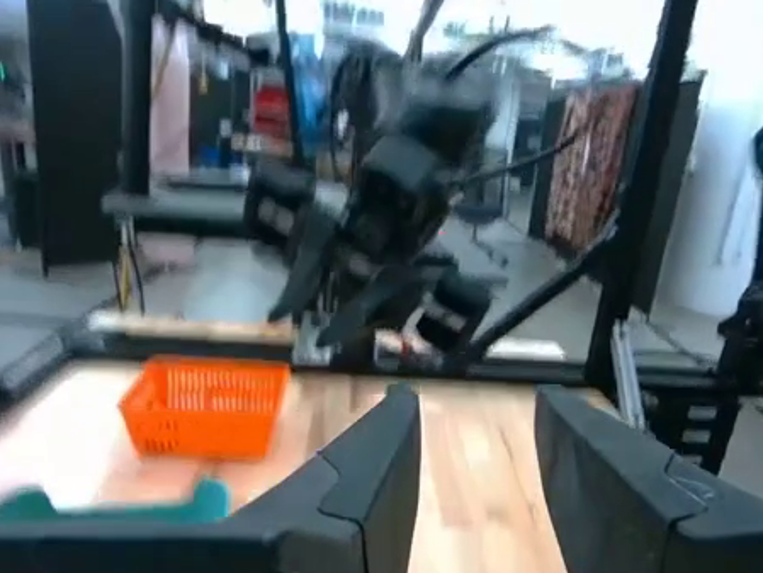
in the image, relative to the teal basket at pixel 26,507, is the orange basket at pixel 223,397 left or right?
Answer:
Right.
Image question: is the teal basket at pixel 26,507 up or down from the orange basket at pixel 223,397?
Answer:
Down.
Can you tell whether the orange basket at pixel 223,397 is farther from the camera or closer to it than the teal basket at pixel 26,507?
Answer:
Farther.
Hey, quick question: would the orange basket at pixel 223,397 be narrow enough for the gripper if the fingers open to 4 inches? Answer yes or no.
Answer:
No.
